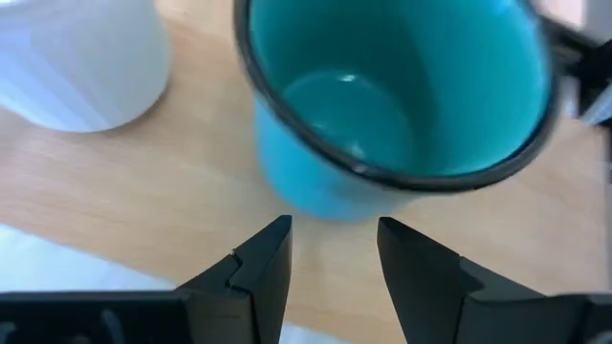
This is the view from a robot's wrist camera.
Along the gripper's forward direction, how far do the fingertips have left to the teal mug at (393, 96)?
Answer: approx. 7.7 centimetres
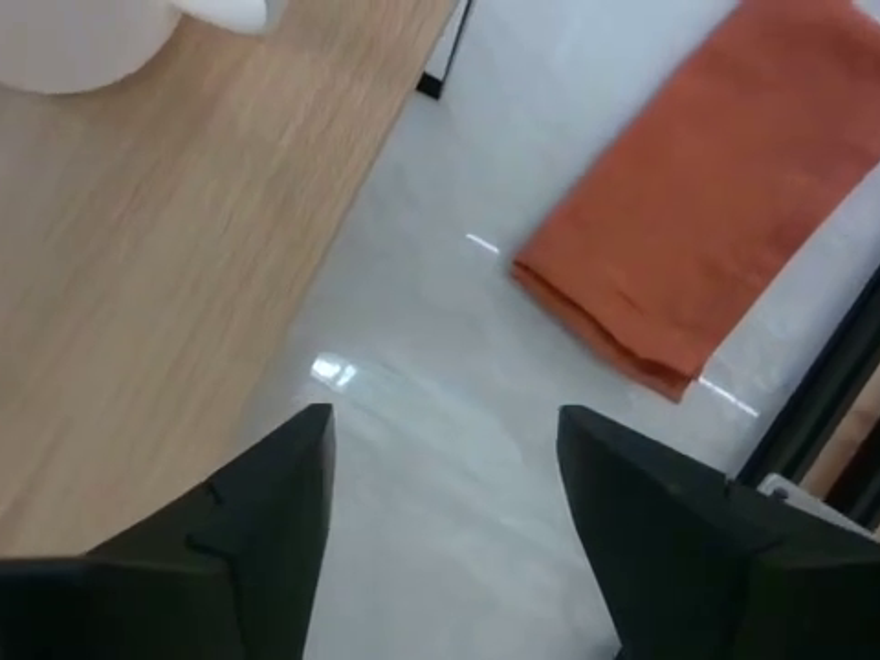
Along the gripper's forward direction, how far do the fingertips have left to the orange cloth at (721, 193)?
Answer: approx. 24.0 centimetres
